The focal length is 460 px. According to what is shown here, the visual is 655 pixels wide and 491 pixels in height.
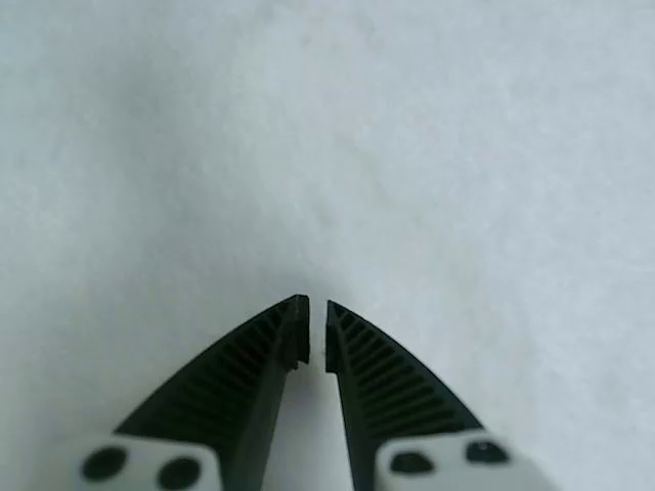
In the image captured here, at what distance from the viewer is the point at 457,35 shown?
0.549 feet

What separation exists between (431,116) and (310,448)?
0.403 ft

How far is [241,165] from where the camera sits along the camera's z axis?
0.538 feet

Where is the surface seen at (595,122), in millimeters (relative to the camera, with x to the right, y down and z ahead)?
(92, -44, 164)

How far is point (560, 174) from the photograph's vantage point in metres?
0.163

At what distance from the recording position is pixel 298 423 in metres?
0.157

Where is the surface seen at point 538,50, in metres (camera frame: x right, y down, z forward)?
(0.073, -0.070, 0.166)

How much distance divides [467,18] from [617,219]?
89 millimetres

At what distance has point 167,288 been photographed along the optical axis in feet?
0.531

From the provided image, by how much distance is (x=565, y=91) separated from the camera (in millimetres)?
165

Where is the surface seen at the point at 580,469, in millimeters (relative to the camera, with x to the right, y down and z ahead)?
(82, 75, 155)

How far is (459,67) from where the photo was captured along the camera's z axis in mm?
166

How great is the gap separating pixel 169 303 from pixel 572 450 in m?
0.146

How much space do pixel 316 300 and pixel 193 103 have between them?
83 mm

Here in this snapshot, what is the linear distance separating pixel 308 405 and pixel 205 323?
0.045 meters

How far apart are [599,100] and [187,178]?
0.489 feet

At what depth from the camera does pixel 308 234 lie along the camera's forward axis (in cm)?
16.2

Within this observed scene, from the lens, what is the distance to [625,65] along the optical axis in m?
0.165
